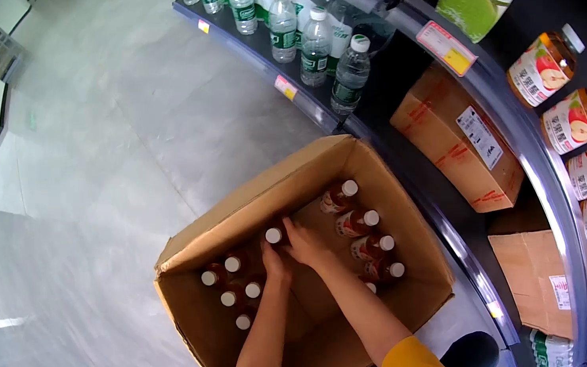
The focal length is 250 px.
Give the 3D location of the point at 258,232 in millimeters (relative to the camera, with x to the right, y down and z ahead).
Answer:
(-74, 105, 512)

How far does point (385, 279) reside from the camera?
48.4cm

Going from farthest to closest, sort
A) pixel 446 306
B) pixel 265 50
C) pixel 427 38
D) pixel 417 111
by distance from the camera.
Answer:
pixel 265 50, pixel 446 306, pixel 417 111, pixel 427 38

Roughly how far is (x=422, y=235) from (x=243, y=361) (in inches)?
13.57

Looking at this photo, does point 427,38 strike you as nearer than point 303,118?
Yes

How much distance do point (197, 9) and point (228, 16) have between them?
180mm

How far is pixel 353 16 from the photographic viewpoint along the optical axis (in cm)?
41.3

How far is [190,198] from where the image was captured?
25.29 inches

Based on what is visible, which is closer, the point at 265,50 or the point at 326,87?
the point at 326,87

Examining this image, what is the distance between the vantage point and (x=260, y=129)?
27.36 inches

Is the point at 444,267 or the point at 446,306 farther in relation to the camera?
the point at 446,306

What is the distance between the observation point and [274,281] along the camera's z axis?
420mm

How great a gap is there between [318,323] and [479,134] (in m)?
0.60

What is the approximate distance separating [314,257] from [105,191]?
71.6 cm

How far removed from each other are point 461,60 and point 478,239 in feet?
1.83

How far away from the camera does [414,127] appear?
496 millimetres

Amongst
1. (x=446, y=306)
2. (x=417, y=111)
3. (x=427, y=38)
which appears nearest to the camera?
(x=427, y=38)

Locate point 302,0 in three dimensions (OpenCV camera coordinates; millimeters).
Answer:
(29, -431, 458)

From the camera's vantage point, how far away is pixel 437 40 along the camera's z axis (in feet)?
0.72

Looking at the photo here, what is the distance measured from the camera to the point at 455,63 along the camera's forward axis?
0.22 metres

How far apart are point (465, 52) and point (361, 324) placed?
0.38 m

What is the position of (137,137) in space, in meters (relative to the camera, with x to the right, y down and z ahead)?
(-0.523, -0.165, 0.699)

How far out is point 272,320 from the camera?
0.35m
